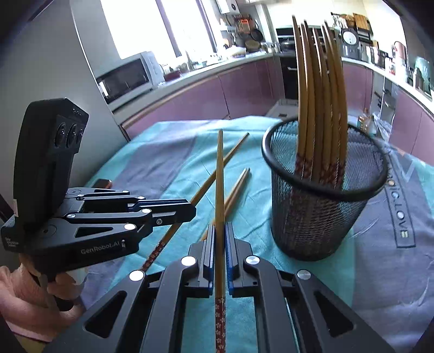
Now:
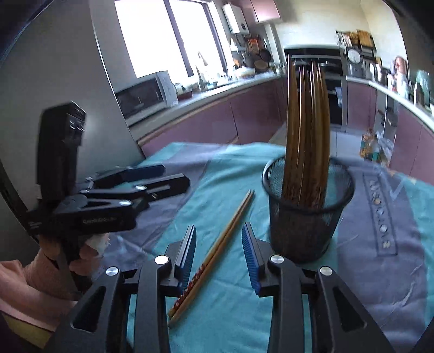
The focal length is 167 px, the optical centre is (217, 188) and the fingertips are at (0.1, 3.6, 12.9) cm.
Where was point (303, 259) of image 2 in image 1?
[313, 253]
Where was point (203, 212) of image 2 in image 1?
[189, 196]
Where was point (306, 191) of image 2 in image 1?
[320, 167]
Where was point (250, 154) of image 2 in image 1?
[243, 127]
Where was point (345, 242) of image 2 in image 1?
[361, 232]
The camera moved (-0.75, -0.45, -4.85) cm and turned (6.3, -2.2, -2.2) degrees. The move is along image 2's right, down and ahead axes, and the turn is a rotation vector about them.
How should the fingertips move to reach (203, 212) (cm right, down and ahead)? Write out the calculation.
In image 1: (189, 196)
Lens distortion: small
Corrected for the turn = (189, 196) rotated by (-6.3, 2.2, 2.2) degrees = (195, 214)
Disparity in x = 195 − 203 = -8 px, too small to triangulate
Depth by eye ≈ 27.6 cm
Right of the camera ≈ -2.2 cm
Down from the camera ≈ 4.1 cm
From the fingertips = (right, down, depth) − fingertips = (-2.2, 4.1, 27.6) − (0.1, 3.6, 12.9) = (-2.3, 0.5, 14.7) cm
Between the fingers? no
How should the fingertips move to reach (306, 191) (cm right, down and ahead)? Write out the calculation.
In image 1: (320, 167)
Lens distortion: too large to triangulate
Depth by eye ≈ 15.6 cm
Right of the camera ≈ 9.3 cm
Down from the camera ≈ 0.4 cm
From the fingertips = (right, down, depth) − fingertips = (9.3, 0.4, 15.6) − (0.1, 3.6, 12.9) = (9.2, -3.2, 2.7) cm
Between the fingers? no
